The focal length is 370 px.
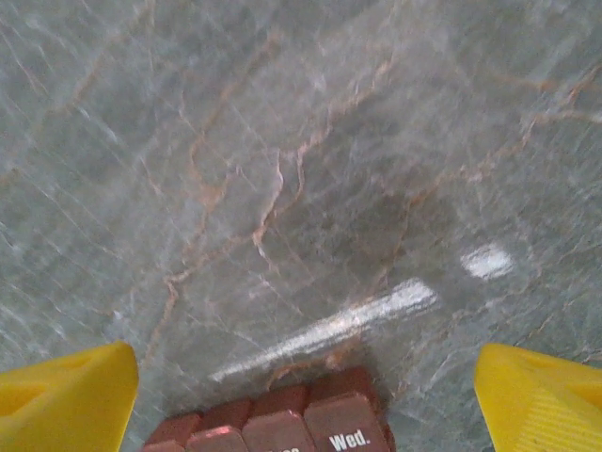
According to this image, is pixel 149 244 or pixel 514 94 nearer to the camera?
pixel 514 94

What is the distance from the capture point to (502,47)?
0.427 feet

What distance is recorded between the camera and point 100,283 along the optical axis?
0.174m

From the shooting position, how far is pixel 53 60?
15.4 cm

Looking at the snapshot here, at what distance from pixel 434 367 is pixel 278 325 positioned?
70mm

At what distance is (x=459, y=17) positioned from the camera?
0.130 metres

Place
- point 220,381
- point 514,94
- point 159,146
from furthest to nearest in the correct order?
point 220,381, point 159,146, point 514,94

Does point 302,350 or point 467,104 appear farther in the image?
point 302,350

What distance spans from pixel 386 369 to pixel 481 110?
11.4 centimetres

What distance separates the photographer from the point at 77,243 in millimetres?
171

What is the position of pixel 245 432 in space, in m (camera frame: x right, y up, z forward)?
(-0.026, -0.090, 0.156)

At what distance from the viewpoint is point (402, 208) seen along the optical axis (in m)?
0.147

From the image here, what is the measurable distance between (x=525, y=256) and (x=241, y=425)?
0.138 m

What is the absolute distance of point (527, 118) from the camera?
0.134 meters

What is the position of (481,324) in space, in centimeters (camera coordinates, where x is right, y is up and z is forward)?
(7.4, -4.2, 15.2)

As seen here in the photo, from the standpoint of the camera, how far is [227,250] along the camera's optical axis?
6.35 inches

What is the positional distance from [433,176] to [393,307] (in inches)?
2.24

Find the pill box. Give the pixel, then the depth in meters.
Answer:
(282, 426), 0.152 meters
